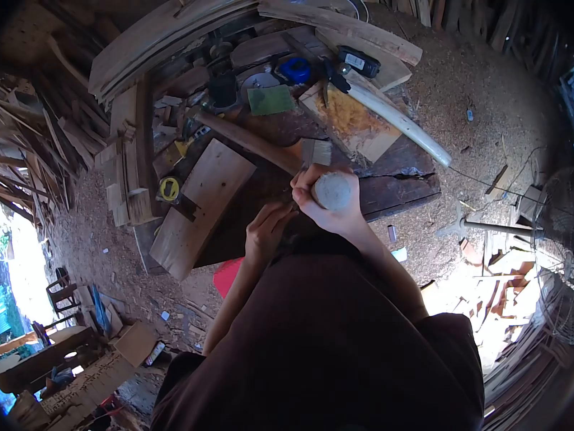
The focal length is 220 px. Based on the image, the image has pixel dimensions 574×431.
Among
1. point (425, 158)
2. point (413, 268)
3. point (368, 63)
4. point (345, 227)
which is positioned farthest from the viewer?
point (413, 268)

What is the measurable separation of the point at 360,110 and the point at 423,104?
51.38 inches

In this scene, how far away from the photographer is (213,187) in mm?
447

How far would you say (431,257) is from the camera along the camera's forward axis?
4.216 ft

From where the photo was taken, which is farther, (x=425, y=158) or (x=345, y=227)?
(x=425, y=158)

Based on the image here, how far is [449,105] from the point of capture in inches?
47.06

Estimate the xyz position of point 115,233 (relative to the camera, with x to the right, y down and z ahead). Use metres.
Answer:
(-1.470, 0.147, 1.455)

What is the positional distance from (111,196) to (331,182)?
18.81 inches

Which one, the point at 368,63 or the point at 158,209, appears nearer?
the point at 368,63

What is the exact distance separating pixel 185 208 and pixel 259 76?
1.191 ft

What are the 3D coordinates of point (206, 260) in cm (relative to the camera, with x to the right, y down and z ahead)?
(-19.8, 11.0, 50.6)

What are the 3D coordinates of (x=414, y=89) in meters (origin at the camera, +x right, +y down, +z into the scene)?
(0.920, -0.904, 1.193)

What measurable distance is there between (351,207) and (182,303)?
63.92 inches

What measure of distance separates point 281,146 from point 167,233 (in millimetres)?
331

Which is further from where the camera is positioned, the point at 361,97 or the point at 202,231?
the point at 202,231

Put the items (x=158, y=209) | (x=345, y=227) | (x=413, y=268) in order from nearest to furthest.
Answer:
(x=345, y=227)
(x=158, y=209)
(x=413, y=268)

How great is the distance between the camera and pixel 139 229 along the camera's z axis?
20.08 inches

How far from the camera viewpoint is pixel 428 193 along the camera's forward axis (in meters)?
0.44

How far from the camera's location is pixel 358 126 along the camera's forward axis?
414mm

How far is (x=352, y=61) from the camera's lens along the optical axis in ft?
1.28

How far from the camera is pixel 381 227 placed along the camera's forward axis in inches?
51.84

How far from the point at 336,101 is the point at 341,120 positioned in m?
0.05

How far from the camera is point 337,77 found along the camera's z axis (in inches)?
14.84
